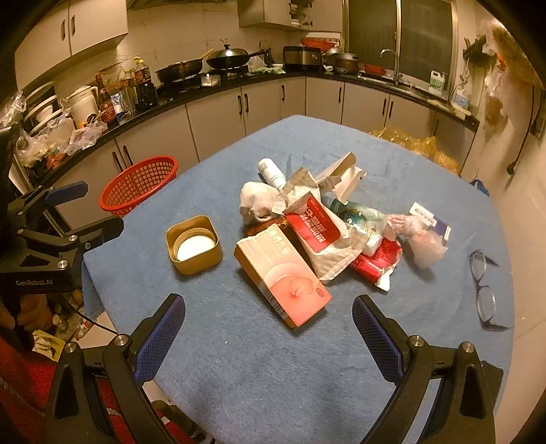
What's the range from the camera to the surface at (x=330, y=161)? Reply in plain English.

I'd say 16.0 inches.

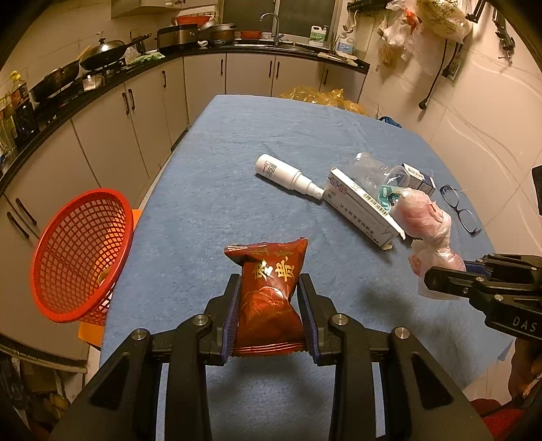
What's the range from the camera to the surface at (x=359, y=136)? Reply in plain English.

I'd say 17.0 inches.

